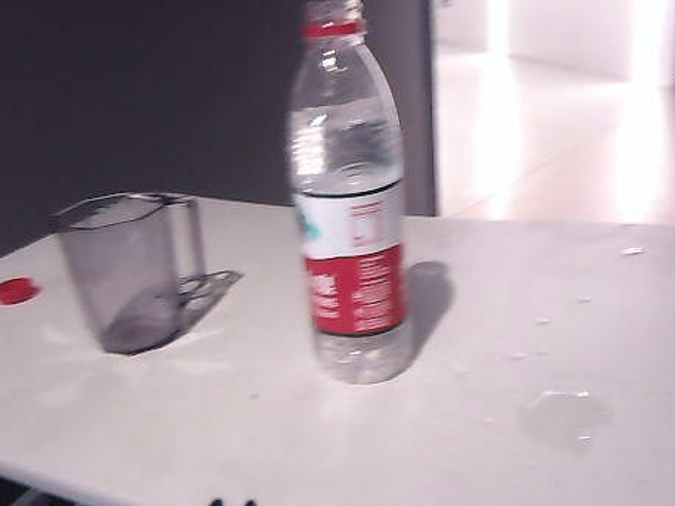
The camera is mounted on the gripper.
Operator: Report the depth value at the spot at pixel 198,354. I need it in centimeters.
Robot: 47.4cm.
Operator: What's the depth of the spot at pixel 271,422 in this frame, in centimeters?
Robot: 39.2cm.
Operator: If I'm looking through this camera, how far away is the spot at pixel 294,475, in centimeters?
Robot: 34.8cm.
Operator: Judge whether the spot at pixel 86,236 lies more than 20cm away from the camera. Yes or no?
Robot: Yes.
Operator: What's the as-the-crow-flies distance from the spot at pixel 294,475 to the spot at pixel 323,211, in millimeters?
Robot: 143mm.
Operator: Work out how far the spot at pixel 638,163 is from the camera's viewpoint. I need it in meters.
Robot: 3.279m.
